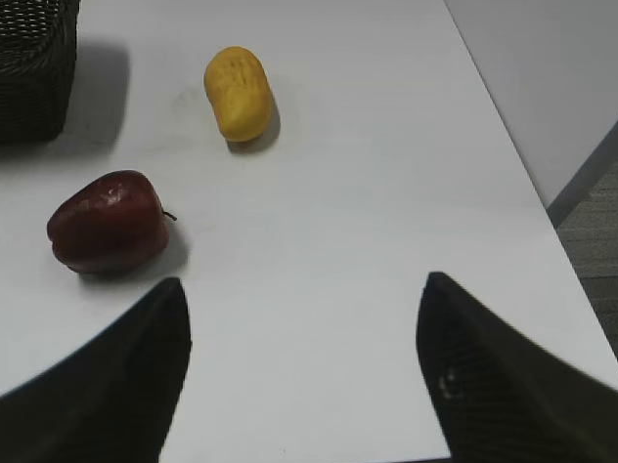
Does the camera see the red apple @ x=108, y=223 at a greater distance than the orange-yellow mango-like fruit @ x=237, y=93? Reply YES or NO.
NO
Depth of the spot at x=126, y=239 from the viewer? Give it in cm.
Approximately 36 centimeters
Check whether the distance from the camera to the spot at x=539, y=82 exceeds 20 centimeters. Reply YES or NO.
YES
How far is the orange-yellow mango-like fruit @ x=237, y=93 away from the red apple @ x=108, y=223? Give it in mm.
Approximately 186 millimeters
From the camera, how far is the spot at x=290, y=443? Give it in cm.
Approximately 32 centimeters
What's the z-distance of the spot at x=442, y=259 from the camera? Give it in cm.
Approximately 41 centimeters
